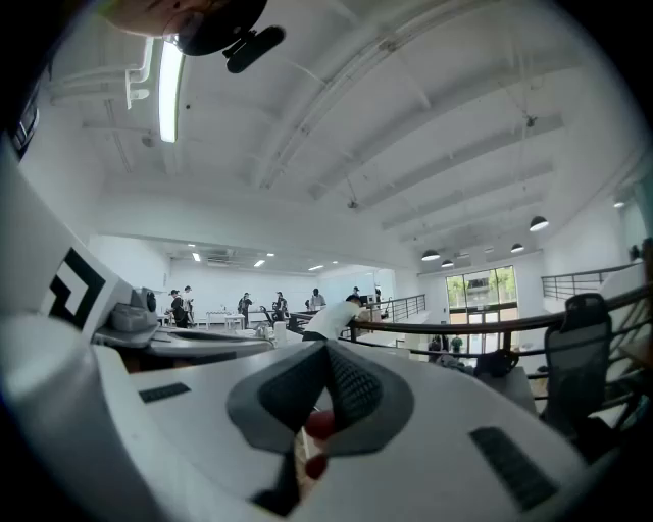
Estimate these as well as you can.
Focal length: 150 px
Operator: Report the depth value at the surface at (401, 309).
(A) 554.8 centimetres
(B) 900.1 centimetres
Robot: (A)
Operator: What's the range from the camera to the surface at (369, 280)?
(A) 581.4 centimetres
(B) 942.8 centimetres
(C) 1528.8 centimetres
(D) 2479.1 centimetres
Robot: (A)
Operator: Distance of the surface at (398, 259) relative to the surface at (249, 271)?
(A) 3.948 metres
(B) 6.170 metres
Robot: (B)
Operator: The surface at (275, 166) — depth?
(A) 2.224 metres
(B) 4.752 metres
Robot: (A)
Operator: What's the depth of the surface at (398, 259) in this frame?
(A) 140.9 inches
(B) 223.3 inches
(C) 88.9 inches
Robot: (B)
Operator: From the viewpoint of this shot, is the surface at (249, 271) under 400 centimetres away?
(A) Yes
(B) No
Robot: (B)
